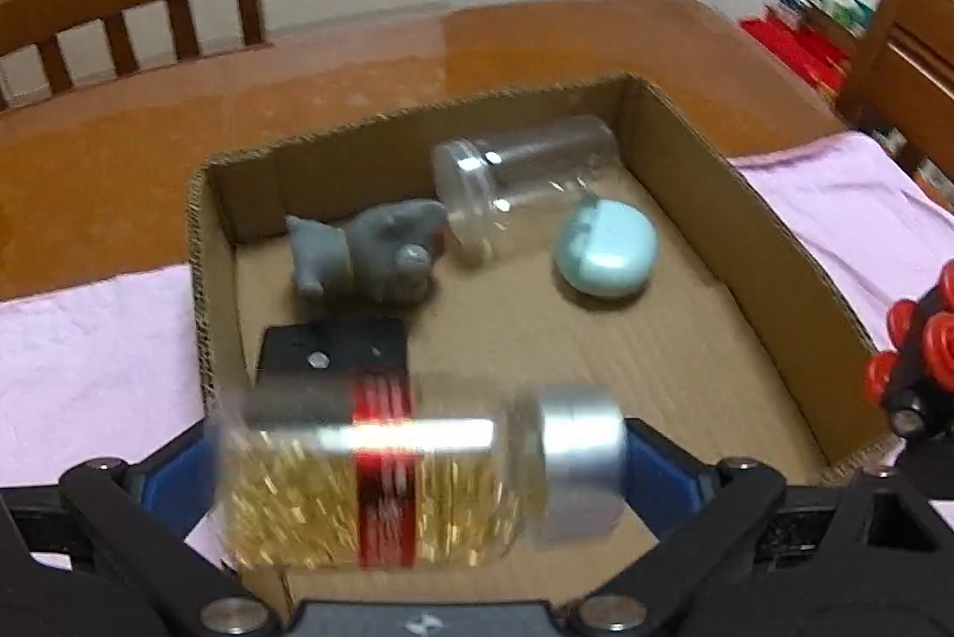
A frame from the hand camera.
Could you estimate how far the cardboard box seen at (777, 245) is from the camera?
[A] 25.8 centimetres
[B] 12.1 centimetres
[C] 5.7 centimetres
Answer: [A]
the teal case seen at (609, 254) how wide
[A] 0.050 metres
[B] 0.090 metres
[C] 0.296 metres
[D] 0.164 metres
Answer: [A]
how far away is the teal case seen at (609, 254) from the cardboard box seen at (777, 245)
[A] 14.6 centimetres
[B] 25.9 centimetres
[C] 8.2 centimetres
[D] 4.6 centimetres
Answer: [C]
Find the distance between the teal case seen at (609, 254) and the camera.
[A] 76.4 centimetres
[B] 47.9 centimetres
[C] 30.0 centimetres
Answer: [C]
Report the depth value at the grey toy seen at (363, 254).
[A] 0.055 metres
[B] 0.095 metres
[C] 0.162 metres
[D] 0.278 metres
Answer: [D]
